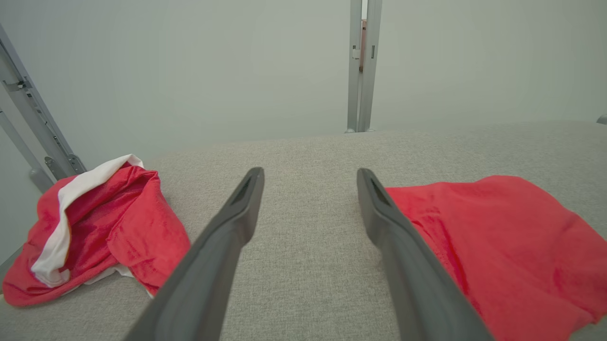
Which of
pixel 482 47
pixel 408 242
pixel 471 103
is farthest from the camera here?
pixel 471 103

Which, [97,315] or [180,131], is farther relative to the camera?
[180,131]

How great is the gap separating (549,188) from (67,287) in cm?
56.2

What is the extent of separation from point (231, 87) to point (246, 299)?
0.645 m

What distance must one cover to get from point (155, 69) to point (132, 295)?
673 millimetres

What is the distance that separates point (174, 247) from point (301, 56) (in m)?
0.610

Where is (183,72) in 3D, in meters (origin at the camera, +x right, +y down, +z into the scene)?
(-0.355, -0.269, 0.685)

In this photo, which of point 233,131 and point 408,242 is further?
point 233,131

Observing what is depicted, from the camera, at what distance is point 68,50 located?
2.072 feet

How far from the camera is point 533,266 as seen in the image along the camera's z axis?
0.569 ft

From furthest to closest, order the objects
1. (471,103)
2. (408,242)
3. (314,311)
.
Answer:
1. (471,103)
2. (314,311)
3. (408,242)

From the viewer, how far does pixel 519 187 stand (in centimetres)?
24.5

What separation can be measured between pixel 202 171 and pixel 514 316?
0.399 metres

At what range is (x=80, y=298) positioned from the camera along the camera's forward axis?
0.701 ft

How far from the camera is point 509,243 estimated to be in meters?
0.189

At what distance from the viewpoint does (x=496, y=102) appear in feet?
2.482

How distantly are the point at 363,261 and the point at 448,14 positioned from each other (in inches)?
28.58

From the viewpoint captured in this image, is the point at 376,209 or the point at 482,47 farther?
the point at 482,47

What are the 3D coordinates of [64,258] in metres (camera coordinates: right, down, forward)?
(-0.222, 0.090, 0.204)

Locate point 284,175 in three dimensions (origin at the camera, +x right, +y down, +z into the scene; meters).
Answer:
(-0.028, 0.020, 0.350)

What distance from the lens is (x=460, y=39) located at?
0.653m

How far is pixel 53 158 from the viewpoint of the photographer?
0.775 metres

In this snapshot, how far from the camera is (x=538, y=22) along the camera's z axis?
0.633 m
